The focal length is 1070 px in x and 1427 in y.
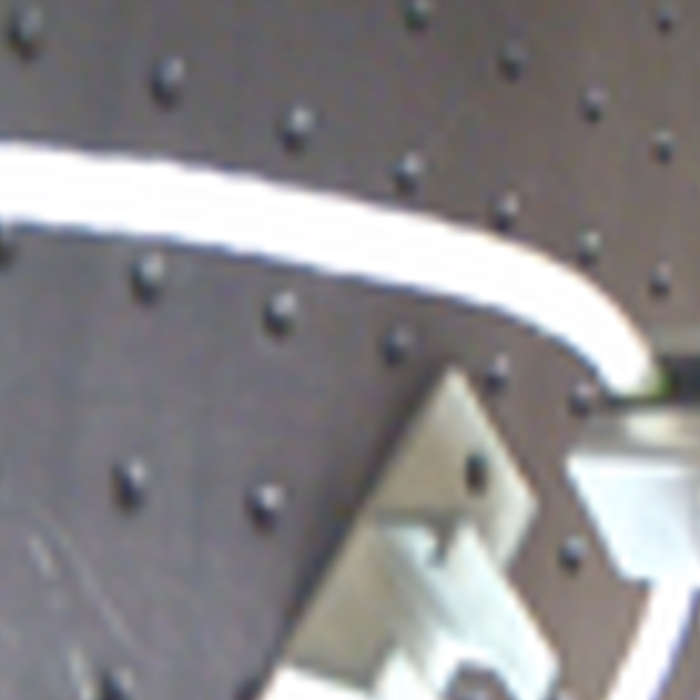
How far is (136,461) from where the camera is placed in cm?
16.9

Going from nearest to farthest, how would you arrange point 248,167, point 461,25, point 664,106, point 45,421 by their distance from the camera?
point 45,421
point 248,167
point 461,25
point 664,106

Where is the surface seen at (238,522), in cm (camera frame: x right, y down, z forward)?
(-1.9, 2.2, 17.8)

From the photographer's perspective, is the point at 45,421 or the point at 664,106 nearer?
the point at 45,421

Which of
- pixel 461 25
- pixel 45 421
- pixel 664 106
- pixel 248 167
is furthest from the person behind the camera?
pixel 664 106

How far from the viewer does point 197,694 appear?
0.172 metres

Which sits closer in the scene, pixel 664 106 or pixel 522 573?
pixel 522 573

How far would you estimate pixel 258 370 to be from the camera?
7.18 inches

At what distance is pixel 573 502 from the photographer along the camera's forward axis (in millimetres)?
225

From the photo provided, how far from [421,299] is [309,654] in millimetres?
56

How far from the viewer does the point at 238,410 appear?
0.179 metres

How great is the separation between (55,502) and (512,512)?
9.3 centimetres

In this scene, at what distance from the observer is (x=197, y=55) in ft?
0.589

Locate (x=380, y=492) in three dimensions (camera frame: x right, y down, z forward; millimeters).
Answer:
(6, 19, 193)

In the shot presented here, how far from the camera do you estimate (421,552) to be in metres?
0.179

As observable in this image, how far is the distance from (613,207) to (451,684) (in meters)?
0.091

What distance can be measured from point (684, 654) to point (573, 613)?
0.042m

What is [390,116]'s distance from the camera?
0.664ft

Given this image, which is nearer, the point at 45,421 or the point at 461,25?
the point at 45,421

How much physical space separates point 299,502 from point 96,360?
0.042m

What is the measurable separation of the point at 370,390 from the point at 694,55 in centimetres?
12.4

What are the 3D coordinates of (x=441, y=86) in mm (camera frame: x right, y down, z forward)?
(18, -40, 210)

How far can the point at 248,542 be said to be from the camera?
17.9 cm
